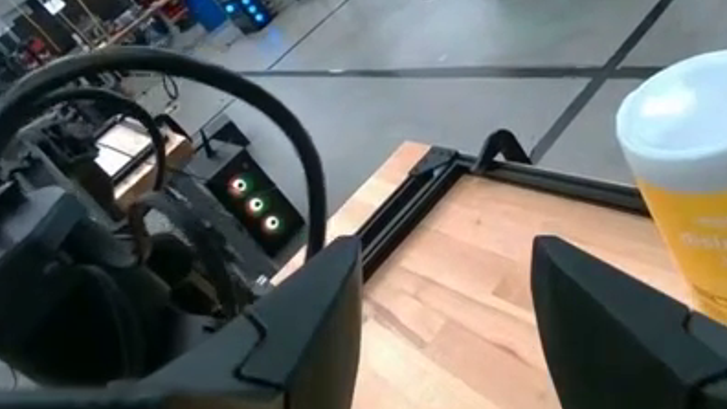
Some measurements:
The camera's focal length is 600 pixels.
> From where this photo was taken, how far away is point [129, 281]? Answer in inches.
9.3 inches or so.
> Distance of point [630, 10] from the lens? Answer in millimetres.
About 2631 millimetres from the camera.
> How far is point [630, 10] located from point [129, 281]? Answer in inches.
That's roughly 113.9 inches.
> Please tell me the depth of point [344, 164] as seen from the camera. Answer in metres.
Estimated at 3.157 metres.
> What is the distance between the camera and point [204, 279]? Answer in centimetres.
The depth is 30.1 centimetres.
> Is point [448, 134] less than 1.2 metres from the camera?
no
